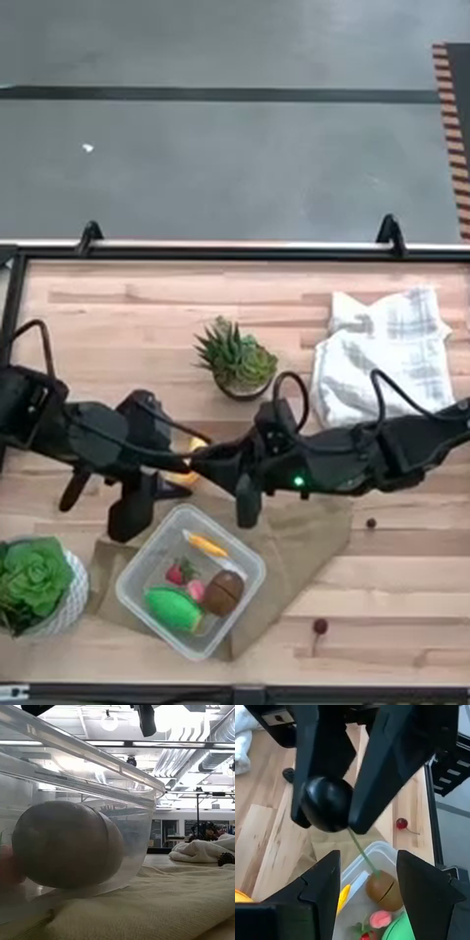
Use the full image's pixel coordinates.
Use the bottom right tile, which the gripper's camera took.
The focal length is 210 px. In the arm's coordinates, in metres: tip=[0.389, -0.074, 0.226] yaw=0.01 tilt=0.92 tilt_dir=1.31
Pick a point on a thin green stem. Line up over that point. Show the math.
Thin green stem: at (363, 853)
Where the gripper would land: (306, 916)
Offset right in the picture ≈ 0.062 m
Offset up in the picture ≈ 0.077 m
Picture right, in the arm's axes = (cos(yaw), sin(yaw)) = (cos(0.01), sin(0.01)) = (1.000, 0.010)
Picture up, in the arm's axes = (-sin(yaw), cos(yaw)) = (-0.010, 1.000)
Move = offset right · picture right + offset up · picture up = 0.062 · (1.000, 0.010) + 0.077 · (-0.010, 1.000) = (0.061, 0.078) m
New position = tip + move = (0.389, -0.074) + (0.061, 0.078) = (0.450, 0.004) m
Distance to move = √(0.061² + 0.078²) = 0.099 m
Lined up before moving (within 0.02 m)? 0.099 ≥ 0.02, so no
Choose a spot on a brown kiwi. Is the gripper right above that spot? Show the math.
Brown kiwi: at (381, 889)
Where the gripper would land: (306, 916)
Offset right in the picture ≈ 0.100 m
Offset up in the picture ≈ 0.036 m
Picture right, in the arm's axes = (cos(yaw), sin(yaw)) = (cos(0.01), sin(0.01)) = (1.000, 0.010)
Picture up, in the arm's axes = (-sin(yaw), cos(yaw)) = (-0.010, 1.000)
Move = offset right · picture right + offset up · picture up = 0.100 · (1.000, 0.010) + 0.036 · (-0.010, 1.000) = (0.100, 0.037) m
New position = tip + move = (0.389, -0.074) + (0.100, 0.037) = (0.489, -0.037) m
Distance to move = √(0.100² + 0.037²) = 0.107 m
Lined up (within 0.02 m)? 0.107 ≥ 0.02, so no
